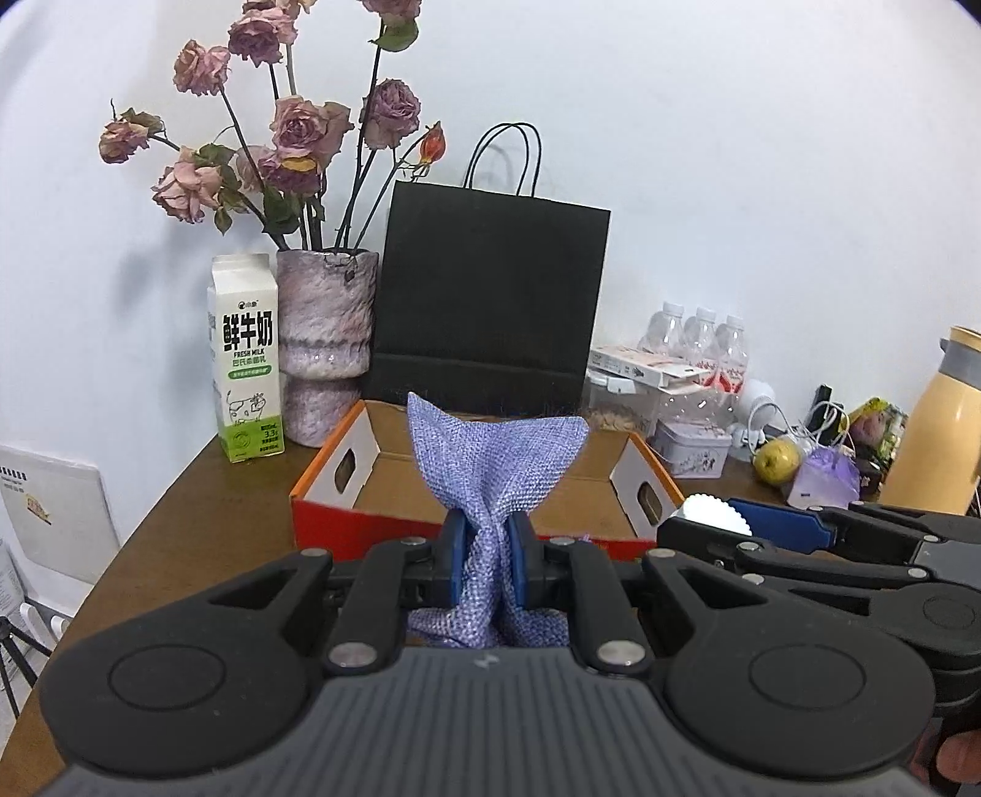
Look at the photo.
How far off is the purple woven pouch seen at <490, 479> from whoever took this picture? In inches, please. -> 6.5
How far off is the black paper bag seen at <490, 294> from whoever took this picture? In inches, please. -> 20.0
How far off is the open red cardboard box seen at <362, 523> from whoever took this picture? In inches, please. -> 12.3
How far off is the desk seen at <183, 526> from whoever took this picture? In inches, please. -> 13.8
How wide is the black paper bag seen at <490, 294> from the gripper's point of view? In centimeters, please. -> 25.3
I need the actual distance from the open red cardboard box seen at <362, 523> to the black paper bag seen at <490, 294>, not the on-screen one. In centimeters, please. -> 30.3
